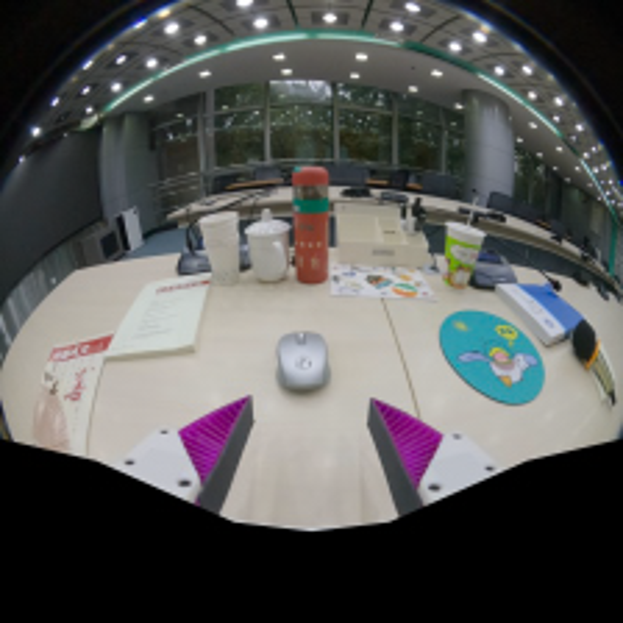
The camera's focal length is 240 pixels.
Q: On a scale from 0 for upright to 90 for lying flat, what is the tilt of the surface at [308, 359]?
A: Roughly 87°
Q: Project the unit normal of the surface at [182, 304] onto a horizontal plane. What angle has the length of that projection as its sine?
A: Roughly 1°
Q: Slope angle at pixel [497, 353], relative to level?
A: Roughly 1°
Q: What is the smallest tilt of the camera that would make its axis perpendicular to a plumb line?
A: Roughly 34°
